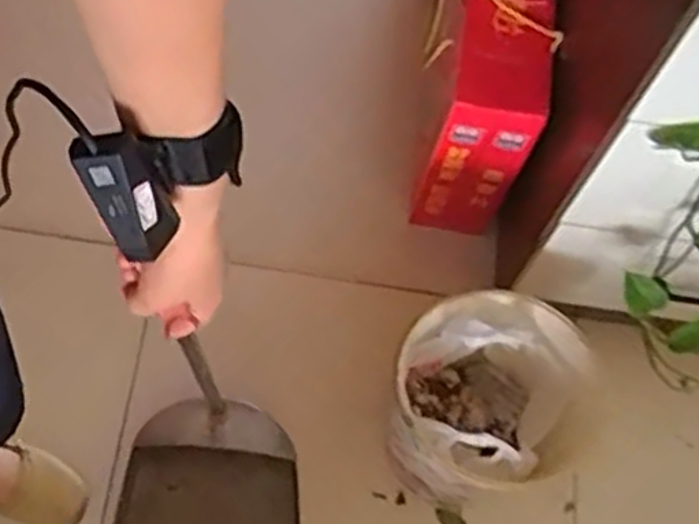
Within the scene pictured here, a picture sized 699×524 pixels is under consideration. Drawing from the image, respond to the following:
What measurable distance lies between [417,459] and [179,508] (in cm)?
32.0

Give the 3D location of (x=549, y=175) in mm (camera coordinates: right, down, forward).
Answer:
(240, -107, 1192)

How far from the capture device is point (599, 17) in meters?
1.086

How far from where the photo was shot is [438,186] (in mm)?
1269

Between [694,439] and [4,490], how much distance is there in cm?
90.2

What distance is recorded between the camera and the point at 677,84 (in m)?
0.848

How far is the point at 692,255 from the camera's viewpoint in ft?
3.498

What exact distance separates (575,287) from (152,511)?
60.5 cm

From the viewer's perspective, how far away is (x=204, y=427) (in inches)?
44.07

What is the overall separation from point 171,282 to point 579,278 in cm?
75.3

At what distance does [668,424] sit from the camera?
1298mm

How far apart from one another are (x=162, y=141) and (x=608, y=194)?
2.186 feet

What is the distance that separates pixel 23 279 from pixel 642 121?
0.900m

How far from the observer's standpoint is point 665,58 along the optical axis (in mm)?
828

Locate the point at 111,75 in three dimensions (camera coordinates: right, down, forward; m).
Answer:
(-0.115, -0.089, 0.422)

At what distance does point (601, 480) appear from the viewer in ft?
4.068

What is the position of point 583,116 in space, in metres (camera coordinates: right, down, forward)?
(0.264, -0.169, 1.124)

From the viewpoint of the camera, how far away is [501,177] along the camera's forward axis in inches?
47.78
